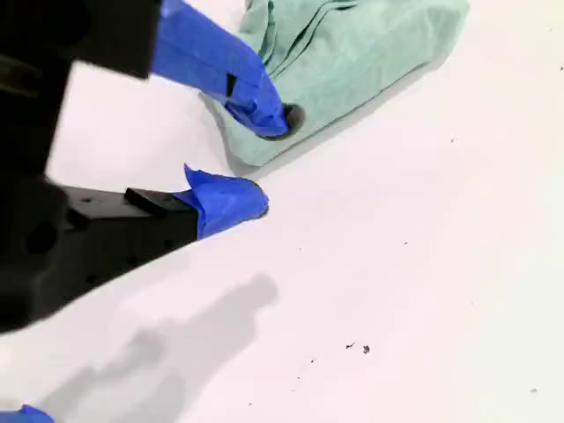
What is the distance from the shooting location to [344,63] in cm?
20.4

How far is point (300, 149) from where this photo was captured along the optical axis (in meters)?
0.220

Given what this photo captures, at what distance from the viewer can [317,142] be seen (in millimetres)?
219

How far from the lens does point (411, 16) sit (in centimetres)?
20.4
